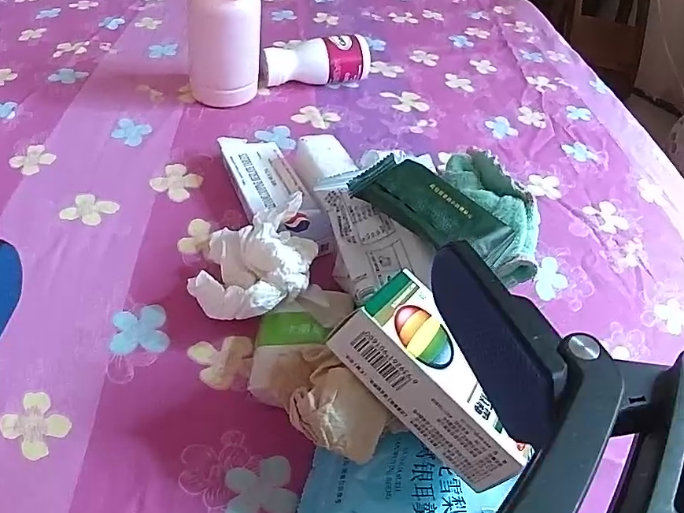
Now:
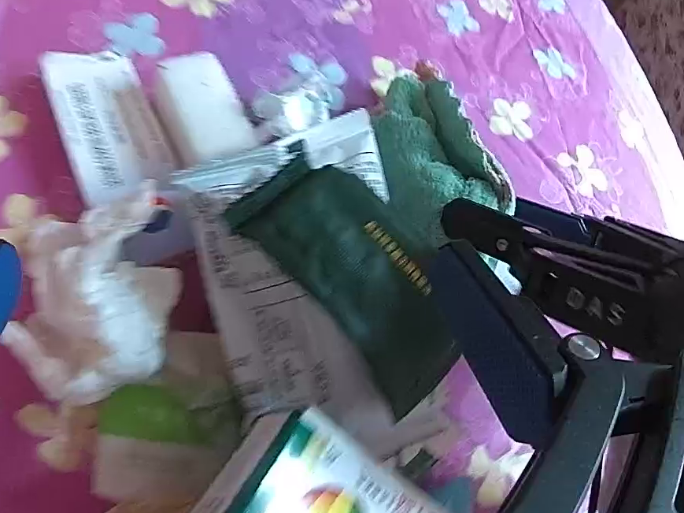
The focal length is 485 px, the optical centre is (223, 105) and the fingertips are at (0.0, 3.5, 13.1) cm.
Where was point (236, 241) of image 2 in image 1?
[355, 214]
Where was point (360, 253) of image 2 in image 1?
[428, 198]
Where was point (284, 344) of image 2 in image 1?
[387, 268]
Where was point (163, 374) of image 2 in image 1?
[305, 303]
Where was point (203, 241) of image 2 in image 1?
[334, 220]
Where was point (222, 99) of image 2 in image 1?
[340, 156]
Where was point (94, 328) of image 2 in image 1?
[267, 254]
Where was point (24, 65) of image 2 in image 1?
[198, 149]
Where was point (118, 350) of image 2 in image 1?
[283, 265]
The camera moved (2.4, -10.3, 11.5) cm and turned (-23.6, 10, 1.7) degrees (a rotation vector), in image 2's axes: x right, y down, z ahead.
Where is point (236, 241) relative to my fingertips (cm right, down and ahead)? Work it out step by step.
In image 1: (355, 214)
Lens distortion: small
Corrected for the turn = (355, 214) rotated by (23.6, -10, -1.7) degrees = (266, 8)
Shift in y = 8 − 241 = -233 px
Pixels from centre = 8 − 105 = -97 px
Depth = (focal length × move down − pixels from centre × move ahead) ÷ shift = (485 × (-10.3) − (-97) × 11.5) ÷ (-233) = (-4995.5 − (-1115.5)) ÷ (-233) = -3880 ÷ (-233) = 16.7 cm
Right of the camera = (x − centre x) × depth ÷ focal length = (236 − 223) × 16.7 ÷ 485 = 0.4 cm
Down from the camera = (y − centre y) × depth ÷ focal length = (241 − 105) × 16.7 ÷ 485 = 4.7 cm
From the fingertips = (right, down, depth) − fingertips = (0.4, 4.7, 16.7) − (0.0, 3.5, 13.1) = (0.4, 1.2, 3.6) cm
If I closed now, would that point be between the fingertips? no
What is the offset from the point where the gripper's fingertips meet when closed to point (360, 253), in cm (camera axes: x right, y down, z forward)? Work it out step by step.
In image 1: (428, 198)
Lens distortion: significant, but it mostly cancels in the depth
Corrected for the turn = (428, 198) rotated by (23.6, -10, -1.7) degrees = (334, -9)
Shift in y = -9 − 253 = -262 px
Pixels from centre = -9 − 105 = -114 px
Depth = (focal length × move down − pixels from centre × move ahead) ÷ shift = (485 × (-10.3) − (-114) × 11.5) ÷ (-262) = (-4995.5 − (-1311)) ÷ (-262) = -3684.5 ÷ (-262) = 14.1 cm
Right of the camera ≈ 4.3 cm
Down from the camera ≈ 4.6 cm
From the fingertips = (right, down, depth) − fingertips = (4.3, 4.6, 14.1) − (0.0, 3.5, 13.1) = (4.3, 1.1, 1.0) cm
If I closed now, would that point be between the fingertips? maybe
